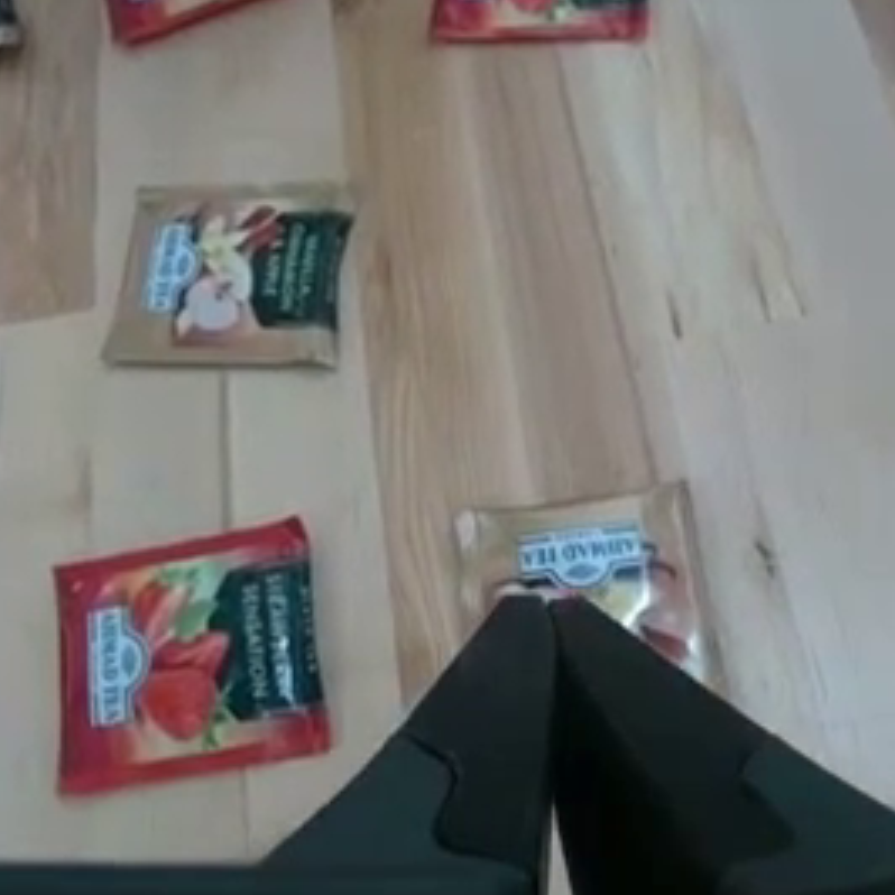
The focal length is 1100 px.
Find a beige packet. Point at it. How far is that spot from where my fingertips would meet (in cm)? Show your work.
Where the fingertips would meet: pixel (549, 635), depth ~ 10.9 cm
Beige packet: pixel (240, 243), depth ~ 35.2 cm
Ahead = object depth - fingertip depth = 35.2 - 10.9 = 24.3 cm
Right of the fingertips ~ -7.5 cm
Down from the fingertips ~ -8.4 cm
Total distance = sqrt(ahead**2 + right**2 + down**2) = sqrt(24.3**2 + (-7.5)**2 + (-8.4)**2) = 26.8 cm
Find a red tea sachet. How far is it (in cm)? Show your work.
Location: (193, 691)
Opposite edges: (64, 677), (313, 636)
Size in the image = sqrt((313 - 64)**2 + (677 - 636)**2) = 252 px
Actual size ~ 7.1 cm
Depth = focal length * actual size / size in the image = 1100 * 7.1 / 252 = 31.0 cm
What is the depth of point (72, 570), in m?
0.316
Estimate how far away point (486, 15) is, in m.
0.379
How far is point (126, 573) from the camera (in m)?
0.313
